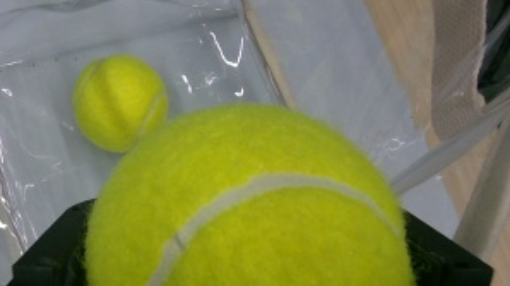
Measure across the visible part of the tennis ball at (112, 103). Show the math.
True size ≈ 6.4 cm
Edge pixels: (81, 128), (155, 70)
Size in pixels = √((155 - 81)² + (128 - 70)²) = 94 px
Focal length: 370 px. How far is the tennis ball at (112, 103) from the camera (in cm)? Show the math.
Distance = focal length · true size / size in pixels = 370 · 6.4 / 94 = 25.2 cm
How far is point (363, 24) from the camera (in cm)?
34.6
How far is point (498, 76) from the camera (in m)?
1.139
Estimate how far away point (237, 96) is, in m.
0.316
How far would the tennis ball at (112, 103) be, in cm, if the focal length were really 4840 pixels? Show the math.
Distance = focal length · true size / size in pixels = 4840 · 6.4 / 94 = 329.5 cm
